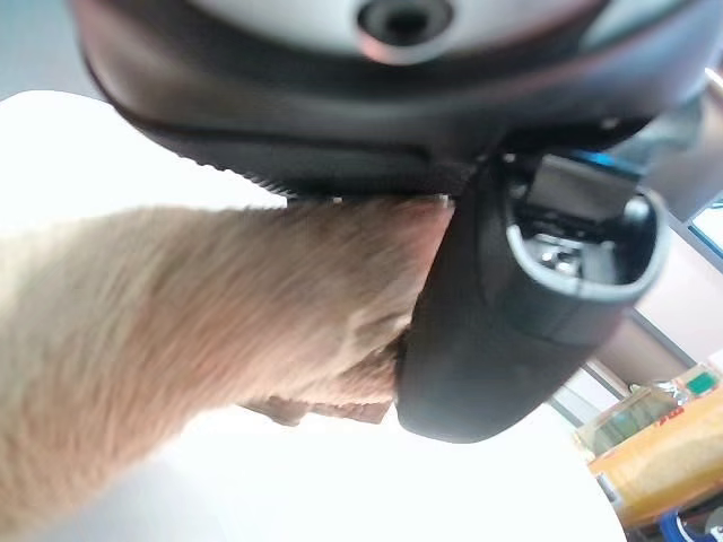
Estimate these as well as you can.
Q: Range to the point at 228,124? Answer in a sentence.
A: The camera is 5.1 cm from the point at 228,124.
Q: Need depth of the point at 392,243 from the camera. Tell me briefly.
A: Approximately 7.9 cm.
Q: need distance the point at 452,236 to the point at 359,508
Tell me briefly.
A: 16.6 cm or so.
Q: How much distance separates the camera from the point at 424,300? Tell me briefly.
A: Depth: 7.0 cm.
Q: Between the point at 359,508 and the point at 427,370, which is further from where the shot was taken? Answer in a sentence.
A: The point at 359,508 is more distant.
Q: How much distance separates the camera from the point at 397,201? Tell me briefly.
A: 7.8 cm from the camera.
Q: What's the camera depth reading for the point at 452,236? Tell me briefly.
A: 6.1 cm or so.
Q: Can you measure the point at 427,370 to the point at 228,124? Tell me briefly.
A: About 5.7 cm apart.
